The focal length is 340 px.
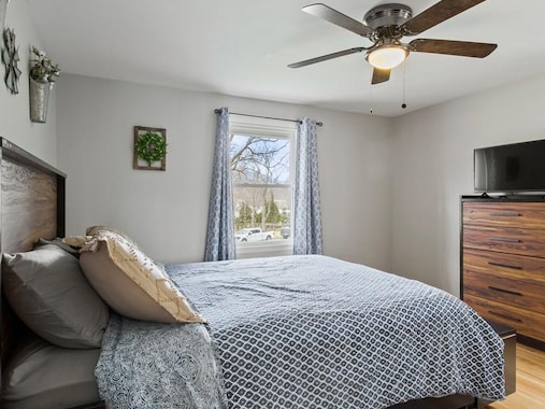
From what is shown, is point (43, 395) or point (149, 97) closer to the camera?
point (43, 395)

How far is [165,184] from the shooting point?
363 cm

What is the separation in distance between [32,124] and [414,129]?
13.9 ft

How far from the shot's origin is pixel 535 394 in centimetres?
222

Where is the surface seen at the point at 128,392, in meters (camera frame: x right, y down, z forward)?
(-0.46, 0.59, 1.09)

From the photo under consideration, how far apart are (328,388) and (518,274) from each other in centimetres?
252

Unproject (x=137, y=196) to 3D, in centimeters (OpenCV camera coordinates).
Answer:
(-139, -8, 352)

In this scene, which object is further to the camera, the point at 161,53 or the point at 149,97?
the point at 149,97

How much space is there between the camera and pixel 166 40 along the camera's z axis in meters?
2.59

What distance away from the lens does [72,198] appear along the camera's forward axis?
331cm

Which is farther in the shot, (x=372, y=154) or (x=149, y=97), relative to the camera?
(x=372, y=154)

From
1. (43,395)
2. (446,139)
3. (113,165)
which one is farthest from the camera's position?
(446,139)

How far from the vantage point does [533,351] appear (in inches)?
113

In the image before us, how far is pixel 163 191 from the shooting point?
3.63 metres

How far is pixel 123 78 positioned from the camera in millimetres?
3379

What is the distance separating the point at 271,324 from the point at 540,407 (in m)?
1.88

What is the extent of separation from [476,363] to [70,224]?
3.44 m

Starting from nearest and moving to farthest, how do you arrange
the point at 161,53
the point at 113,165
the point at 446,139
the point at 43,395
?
1. the point at 43,395
2. the point at 161,53
3. the point at 113,165
4. the point at 446,139

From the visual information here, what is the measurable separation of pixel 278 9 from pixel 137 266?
5.85 ft

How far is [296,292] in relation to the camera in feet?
6.65

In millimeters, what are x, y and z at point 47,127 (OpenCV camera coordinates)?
(-1841, -630, 2829)

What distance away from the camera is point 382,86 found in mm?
3598

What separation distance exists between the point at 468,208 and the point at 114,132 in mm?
3655
